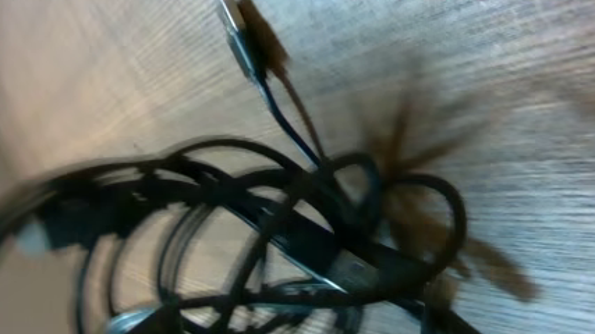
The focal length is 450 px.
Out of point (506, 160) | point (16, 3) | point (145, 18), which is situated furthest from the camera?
point (16, 3)

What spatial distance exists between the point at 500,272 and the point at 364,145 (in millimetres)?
58

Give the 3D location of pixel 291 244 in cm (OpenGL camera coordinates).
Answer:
(-0.2, -2.6, -15.2)

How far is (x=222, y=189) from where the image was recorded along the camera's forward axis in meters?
0.14

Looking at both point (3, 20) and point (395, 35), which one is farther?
point (3, 20)

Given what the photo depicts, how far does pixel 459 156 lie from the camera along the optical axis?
12.8 centimetres

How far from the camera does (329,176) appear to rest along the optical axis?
0.496ft

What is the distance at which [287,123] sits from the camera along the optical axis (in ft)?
0.57

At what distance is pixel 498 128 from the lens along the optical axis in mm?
115

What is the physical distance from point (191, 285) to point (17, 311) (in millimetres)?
593

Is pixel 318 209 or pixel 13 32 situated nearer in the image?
pixel 318 209

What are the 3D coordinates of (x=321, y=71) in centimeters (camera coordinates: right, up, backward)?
(0.8, 3.2, -15.1)

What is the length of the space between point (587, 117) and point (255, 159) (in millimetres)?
135

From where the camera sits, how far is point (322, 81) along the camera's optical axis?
153mm

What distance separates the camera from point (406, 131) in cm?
13.7

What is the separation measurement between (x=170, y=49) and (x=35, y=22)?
19.1cm

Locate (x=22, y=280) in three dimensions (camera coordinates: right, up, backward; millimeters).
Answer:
(-469, -194, -781)

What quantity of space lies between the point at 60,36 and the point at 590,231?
13.10 inches

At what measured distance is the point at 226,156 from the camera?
8.74 inches

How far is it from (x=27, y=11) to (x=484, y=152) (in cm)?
35.8

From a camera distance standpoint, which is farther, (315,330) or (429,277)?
(315,330)

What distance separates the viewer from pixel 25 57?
40.1cm

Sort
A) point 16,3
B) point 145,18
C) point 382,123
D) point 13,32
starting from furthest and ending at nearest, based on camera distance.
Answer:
1. point 13,32
2. point 16,3
3. point 145,18
4. point 382,123
